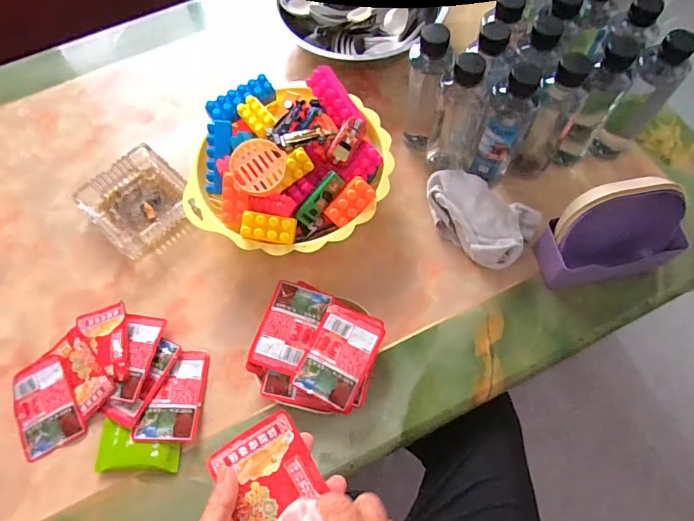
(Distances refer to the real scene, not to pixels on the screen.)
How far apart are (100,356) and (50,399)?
0.068 m

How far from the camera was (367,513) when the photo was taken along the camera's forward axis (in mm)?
308

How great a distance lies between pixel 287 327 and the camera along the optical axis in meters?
0.514

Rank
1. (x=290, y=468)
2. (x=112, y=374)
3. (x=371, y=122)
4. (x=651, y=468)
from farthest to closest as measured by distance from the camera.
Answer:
1. (x=651, y=468)
2. (x=371, y=122)
3. (x=112, y=374)
4. (x=290, y=468)

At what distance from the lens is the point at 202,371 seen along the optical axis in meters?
0.530

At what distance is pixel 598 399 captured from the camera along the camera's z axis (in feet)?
3.126

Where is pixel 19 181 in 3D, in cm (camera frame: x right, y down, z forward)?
(-46.6, -11.3, 65.3)

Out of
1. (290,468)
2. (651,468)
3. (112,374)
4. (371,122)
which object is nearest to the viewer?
(290,468)

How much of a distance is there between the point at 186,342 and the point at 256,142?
24.9 centimetres

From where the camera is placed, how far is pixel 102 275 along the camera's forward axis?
0.588 metres

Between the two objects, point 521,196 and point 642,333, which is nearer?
point 521,196

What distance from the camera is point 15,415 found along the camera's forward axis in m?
0.512

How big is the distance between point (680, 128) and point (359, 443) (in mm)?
609

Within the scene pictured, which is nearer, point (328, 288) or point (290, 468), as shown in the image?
point (290, 468)

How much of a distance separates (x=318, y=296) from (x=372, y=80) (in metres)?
0.369

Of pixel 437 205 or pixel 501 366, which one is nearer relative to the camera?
pixel 501 366

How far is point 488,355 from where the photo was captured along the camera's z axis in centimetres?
52.4

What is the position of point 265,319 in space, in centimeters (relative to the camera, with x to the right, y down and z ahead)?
(-9.1, 6.7, 51.7)

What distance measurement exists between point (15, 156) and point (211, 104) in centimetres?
32.8

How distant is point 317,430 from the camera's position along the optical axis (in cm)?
49.5

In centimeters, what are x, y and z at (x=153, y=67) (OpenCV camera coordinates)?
(-31.2, -31.1, 74.1)

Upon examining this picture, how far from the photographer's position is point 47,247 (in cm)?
61.4

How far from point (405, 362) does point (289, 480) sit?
214 millimetres
